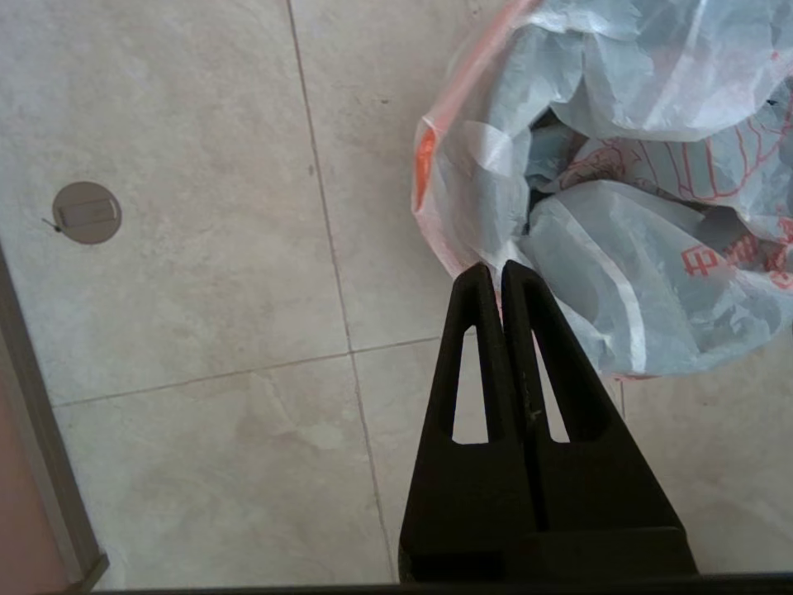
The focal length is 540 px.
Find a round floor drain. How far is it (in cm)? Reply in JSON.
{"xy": [86, 213], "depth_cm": 51.6}
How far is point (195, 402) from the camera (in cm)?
56.6
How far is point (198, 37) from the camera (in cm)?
51.1
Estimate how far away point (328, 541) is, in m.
0.619
